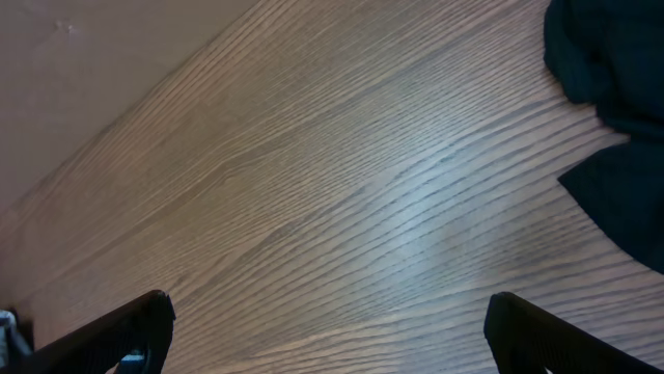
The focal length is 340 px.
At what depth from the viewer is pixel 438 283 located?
0.309m

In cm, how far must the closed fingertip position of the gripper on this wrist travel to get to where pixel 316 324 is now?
28.6

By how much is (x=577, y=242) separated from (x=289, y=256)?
0.873ft

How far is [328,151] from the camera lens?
35.7 centimetres

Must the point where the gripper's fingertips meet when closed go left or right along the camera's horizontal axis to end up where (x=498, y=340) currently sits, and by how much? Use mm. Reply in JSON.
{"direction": "right", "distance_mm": 46}

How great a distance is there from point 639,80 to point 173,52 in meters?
0.459

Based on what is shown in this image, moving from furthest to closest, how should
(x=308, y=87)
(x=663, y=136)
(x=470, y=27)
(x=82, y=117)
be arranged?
(x=82, y=117) → (x=308, y=87) → (x=470, y=27) → (x=663, y=136)

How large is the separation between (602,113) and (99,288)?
0.644m

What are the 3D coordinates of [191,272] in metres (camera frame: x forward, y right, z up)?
(0.430, -0.176, -0.111)

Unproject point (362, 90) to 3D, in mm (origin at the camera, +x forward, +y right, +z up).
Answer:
(344, 34, 97)

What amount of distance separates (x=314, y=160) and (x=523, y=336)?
0.978 feet

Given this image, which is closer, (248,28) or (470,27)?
(470,27)

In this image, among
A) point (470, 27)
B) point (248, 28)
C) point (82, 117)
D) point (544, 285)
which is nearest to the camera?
point (544, 285)

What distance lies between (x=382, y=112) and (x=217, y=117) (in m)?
0.210

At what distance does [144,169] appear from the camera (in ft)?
1.539

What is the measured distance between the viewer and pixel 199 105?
1.415ft

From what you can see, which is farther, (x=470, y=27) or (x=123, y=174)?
(x=123, y=174)

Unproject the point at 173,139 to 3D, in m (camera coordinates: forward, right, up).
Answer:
(0.448, -0.208, 0.062)

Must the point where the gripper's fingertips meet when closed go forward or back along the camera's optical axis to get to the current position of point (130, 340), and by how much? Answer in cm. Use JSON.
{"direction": "back", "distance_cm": 1.9}

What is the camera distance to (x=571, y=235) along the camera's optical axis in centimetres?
26.9

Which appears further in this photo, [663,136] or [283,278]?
[283,278]

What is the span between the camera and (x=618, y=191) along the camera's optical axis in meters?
0.253

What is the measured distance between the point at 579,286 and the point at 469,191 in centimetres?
11.1

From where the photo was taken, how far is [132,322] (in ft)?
0.250

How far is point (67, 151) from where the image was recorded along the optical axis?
1.704ft

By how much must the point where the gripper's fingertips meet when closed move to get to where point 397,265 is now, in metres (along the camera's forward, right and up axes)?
(0.229, 0.067, -0.042)

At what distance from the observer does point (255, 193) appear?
15.47 inches
